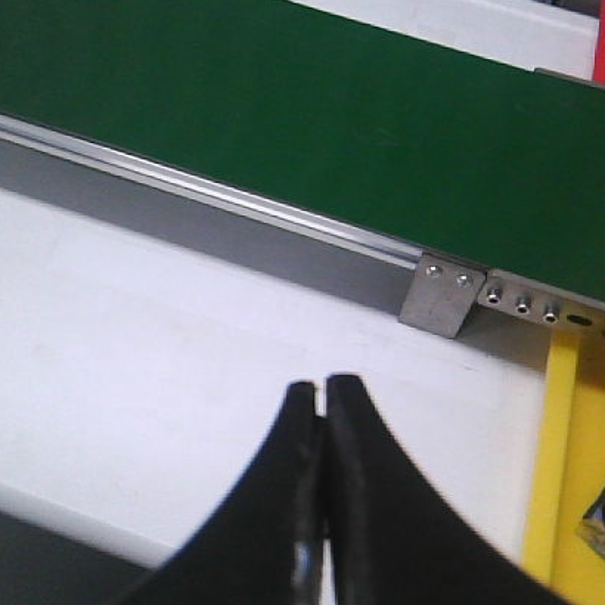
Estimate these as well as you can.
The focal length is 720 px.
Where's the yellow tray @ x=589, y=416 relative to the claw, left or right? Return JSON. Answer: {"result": "right"}
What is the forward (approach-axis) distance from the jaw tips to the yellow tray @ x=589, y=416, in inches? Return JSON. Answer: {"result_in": 9.1}
